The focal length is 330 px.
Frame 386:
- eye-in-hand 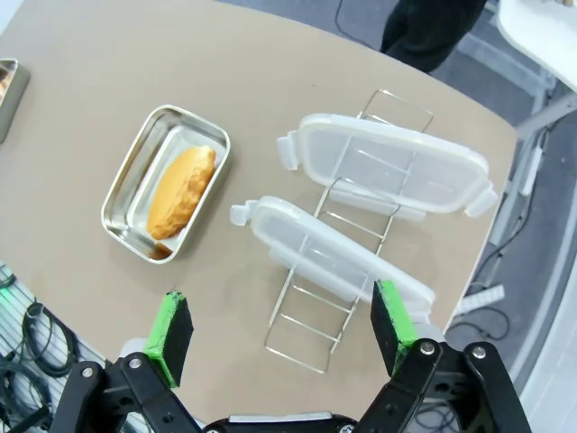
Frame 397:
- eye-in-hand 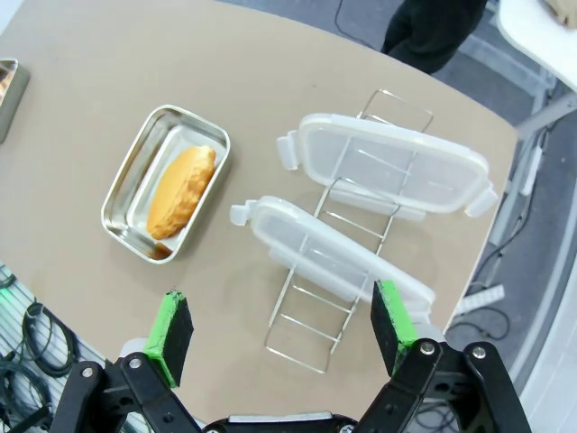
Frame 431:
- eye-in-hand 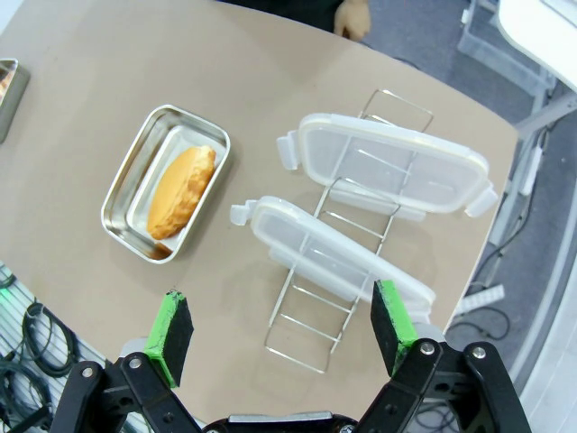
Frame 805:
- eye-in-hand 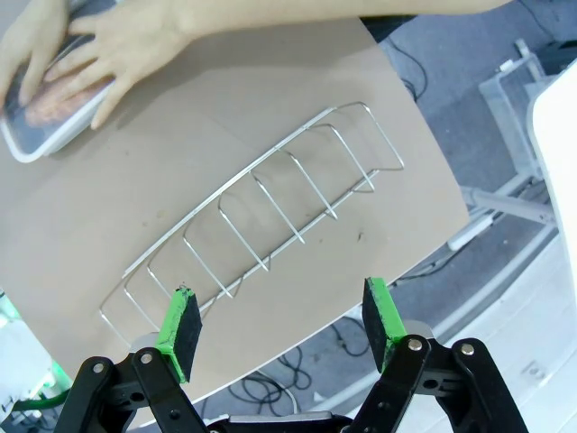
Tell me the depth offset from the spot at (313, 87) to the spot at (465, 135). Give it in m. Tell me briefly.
0.802m behind.
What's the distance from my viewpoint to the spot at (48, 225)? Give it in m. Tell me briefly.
0.334m, roughly.
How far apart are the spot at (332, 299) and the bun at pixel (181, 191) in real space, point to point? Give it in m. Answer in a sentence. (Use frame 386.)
The distance is about 0.235m.
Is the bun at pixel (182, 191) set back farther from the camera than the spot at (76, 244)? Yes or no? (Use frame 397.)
no
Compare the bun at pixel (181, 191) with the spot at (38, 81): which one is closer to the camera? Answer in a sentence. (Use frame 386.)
The bun at pixel (181, 191) is nearer.
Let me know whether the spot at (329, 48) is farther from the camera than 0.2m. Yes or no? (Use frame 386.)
yes
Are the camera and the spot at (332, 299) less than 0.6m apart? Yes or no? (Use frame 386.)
yes
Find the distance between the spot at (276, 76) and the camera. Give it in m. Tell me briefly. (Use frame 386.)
About 0.464m from the camera.
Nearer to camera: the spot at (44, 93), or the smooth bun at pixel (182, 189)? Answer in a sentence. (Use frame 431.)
The smooth bun at pixel (182, 189) is closest.
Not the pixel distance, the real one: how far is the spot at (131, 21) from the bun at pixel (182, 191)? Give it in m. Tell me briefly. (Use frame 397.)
Somewhere around 0.454m.
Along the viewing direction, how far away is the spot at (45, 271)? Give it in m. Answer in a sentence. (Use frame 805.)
That's 0.338m.
